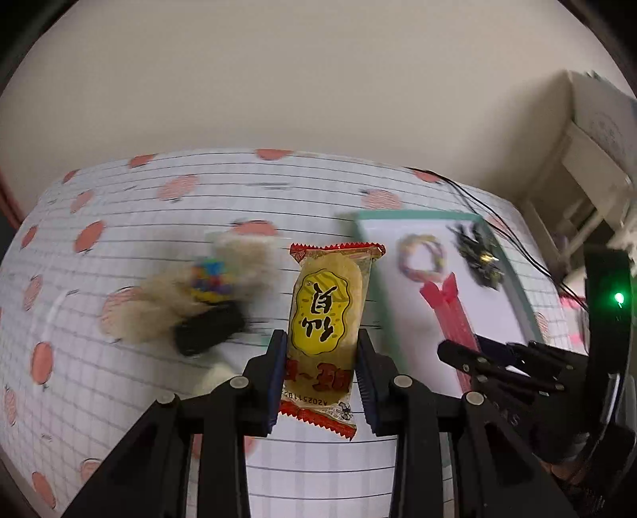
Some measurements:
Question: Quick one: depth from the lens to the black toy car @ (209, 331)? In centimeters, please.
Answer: Roughly 19.6 centimeters

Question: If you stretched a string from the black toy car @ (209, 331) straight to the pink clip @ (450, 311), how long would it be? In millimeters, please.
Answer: Roughly 208 millimeters

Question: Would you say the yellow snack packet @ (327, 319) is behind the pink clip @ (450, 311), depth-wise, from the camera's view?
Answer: No

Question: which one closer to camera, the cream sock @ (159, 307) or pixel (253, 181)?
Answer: The cream sock @ (159, 307)

